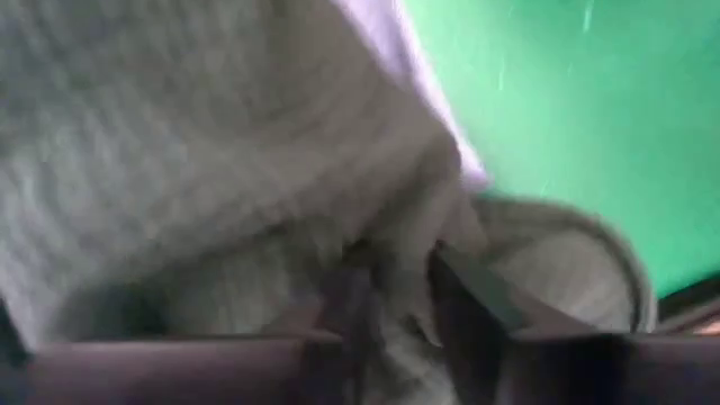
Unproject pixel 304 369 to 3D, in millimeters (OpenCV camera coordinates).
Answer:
(-6, 19, 40)

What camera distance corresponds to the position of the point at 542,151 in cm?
19.8

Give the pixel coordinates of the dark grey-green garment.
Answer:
[396,264]

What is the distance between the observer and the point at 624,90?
191mm

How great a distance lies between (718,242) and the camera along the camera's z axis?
23.0cm

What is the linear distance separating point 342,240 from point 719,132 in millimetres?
236

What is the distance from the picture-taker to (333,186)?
0.344ft

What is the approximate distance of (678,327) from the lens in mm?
231

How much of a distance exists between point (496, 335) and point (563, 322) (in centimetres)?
1.1

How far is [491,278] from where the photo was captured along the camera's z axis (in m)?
0.078

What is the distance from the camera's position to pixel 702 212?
0.221 metres

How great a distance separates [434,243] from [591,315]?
6.1 cm

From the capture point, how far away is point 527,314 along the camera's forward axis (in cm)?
6.3

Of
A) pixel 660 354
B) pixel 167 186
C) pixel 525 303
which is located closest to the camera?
pixel 660 354

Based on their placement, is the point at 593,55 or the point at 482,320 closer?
the point at 482,320

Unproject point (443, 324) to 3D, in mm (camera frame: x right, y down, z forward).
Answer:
(22, 32, 94)

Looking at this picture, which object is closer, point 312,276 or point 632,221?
point 312,276

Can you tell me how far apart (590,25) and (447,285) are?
16.8cm
